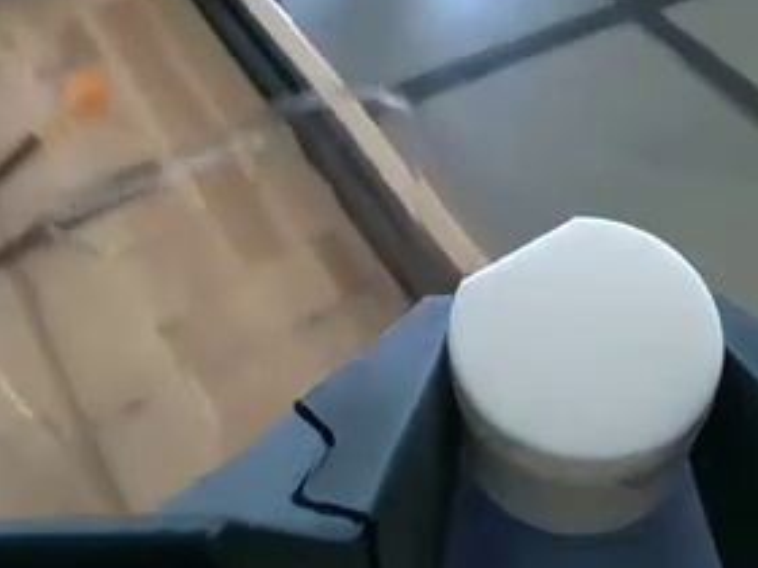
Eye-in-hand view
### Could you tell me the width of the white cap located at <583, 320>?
3 cm.

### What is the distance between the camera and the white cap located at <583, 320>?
9 cm.

